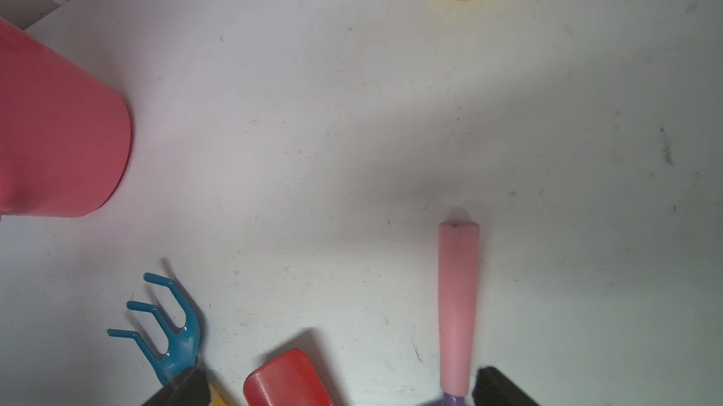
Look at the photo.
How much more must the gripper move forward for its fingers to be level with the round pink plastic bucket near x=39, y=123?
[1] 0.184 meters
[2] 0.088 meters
1
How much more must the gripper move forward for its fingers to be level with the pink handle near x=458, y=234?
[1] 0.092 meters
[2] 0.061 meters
1
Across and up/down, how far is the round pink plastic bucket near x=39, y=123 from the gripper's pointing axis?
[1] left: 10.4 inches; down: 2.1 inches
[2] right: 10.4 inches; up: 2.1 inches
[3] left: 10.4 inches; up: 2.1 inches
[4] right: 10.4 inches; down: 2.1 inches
3
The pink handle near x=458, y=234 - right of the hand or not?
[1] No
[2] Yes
2
